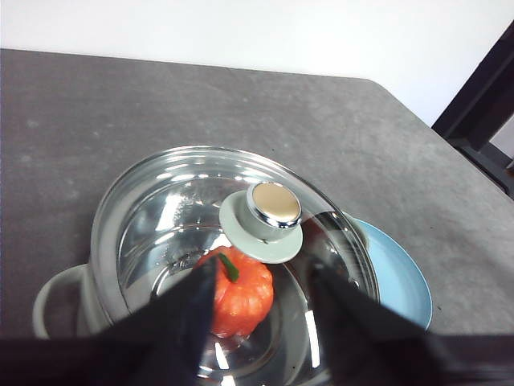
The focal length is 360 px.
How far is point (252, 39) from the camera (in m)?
0.831
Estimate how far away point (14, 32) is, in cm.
59.5
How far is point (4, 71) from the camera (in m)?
0.565
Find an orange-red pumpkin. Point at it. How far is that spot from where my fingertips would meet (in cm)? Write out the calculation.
Where the fingertips would meet: pixel (262, 267), depth ≈ 13.3 cm
Orange-red pumpkin: pixel (241, 293), depth ≈ 31.3 cm
Forward = object depth - fingertip depth = 31.3 - 13.3 = 18.0 cm
Right of the fingertips ≈ -1.9 cm
Down from the fingertips ≈ 5.9 cm
Straight-line distance = √(forward² + right² + down²) = √(18.0² + (-1.9)² + 5.9²) = 19.0 cm
